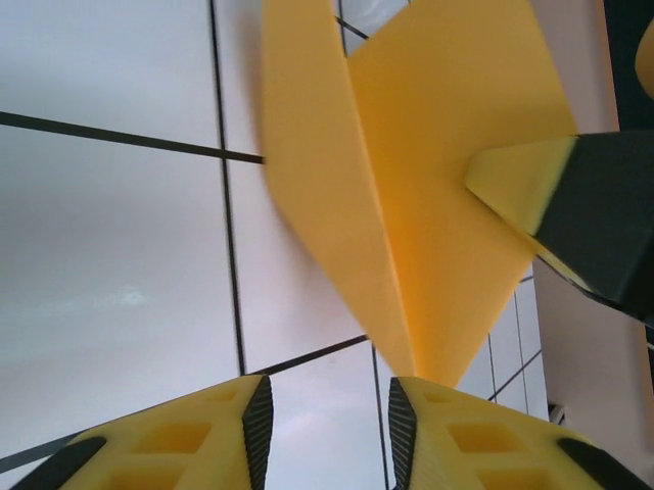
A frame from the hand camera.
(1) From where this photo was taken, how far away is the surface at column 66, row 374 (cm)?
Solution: about 12.6 cm
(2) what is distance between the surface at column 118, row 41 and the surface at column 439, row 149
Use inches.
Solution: about 5.2 in
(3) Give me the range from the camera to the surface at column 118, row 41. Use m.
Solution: about 0.148 m
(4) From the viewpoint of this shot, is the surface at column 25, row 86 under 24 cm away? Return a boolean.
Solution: true
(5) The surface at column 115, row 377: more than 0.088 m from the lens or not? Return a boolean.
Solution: true
